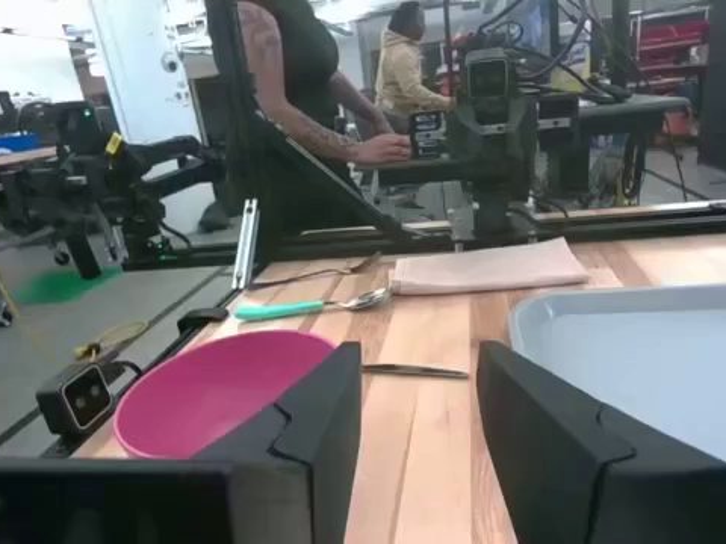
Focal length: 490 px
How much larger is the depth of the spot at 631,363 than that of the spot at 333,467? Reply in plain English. I'd say 338mm.
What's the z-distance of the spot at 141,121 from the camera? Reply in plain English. Around 3927mm.
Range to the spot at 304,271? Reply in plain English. About 759mm.
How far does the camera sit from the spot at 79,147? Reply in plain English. I'd say 748mm.
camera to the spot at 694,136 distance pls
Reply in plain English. Looks like 4055mm.
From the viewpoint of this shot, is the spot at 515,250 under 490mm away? No.
